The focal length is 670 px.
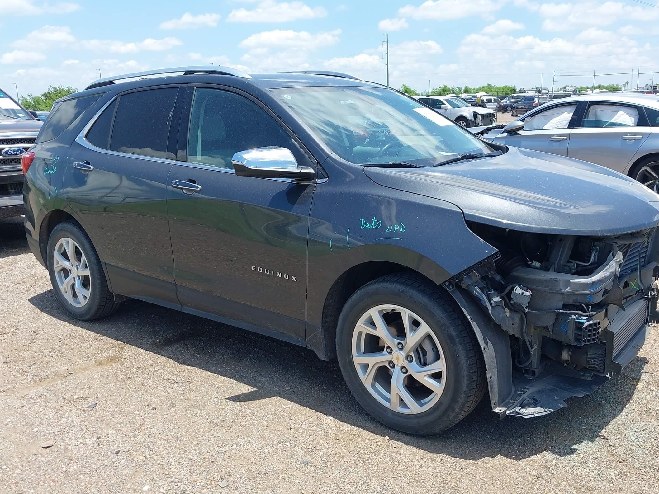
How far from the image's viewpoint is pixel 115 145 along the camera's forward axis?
16.1 feet

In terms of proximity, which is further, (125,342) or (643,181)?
(643,181)

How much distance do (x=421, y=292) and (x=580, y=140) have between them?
298 inches

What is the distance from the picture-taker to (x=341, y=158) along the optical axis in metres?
3.68

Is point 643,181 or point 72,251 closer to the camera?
point 72,251

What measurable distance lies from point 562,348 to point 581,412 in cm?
65

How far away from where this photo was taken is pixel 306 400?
3.91 m

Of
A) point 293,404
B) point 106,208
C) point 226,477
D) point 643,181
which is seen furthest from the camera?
point 643,181

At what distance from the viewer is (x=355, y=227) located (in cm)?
346

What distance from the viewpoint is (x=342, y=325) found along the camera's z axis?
141 inches

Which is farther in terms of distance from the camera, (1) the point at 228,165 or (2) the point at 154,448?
(1) the point at 228,165

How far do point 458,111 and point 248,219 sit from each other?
25966mm

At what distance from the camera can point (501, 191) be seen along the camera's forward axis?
3299 millimetres

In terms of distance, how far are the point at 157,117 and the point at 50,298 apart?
2.42m

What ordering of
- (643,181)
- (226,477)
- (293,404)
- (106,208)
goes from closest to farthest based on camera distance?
(226,477), (293,404), (106,208), (643,181)

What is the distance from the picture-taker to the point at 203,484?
308cm

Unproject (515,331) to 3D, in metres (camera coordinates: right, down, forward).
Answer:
(0.87, 0.40, 3.09)

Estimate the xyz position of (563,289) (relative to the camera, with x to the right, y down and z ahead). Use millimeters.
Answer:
(1077, 194, 3024)

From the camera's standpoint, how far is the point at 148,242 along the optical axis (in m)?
4.58

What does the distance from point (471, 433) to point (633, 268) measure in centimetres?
131

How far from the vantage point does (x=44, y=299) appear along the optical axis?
6.07m

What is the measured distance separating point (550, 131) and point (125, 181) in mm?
7356

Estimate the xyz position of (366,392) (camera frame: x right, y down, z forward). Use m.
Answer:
(0.20, 0.78, 3.56)
